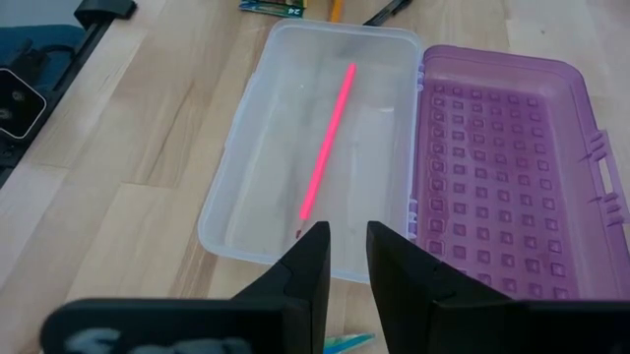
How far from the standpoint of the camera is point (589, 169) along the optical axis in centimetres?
23.6

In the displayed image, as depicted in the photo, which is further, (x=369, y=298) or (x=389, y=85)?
(x=389, y=85)

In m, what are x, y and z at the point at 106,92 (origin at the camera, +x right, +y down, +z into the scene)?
(-0.195, -0.080, 0.294)

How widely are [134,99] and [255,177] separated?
0.143m

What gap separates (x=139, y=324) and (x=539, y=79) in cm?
34.5

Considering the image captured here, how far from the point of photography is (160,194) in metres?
0.249

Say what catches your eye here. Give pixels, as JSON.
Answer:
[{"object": "clear case", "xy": [315, 147]}]

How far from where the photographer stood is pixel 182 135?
0.274 metres

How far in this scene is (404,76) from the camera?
0.291 m

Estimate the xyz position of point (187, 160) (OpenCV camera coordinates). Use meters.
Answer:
(-0.106, -0.015, 0.262)

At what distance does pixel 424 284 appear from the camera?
0.063 meters

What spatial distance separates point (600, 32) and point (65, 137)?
53.3 cm

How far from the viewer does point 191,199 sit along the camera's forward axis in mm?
247

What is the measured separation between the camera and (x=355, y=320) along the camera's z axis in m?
0.209

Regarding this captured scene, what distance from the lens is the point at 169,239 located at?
23.3 centimetres

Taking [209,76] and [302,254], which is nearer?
[302,254]

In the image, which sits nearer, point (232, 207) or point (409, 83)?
point (232, 207)

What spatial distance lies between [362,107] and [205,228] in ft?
0.553
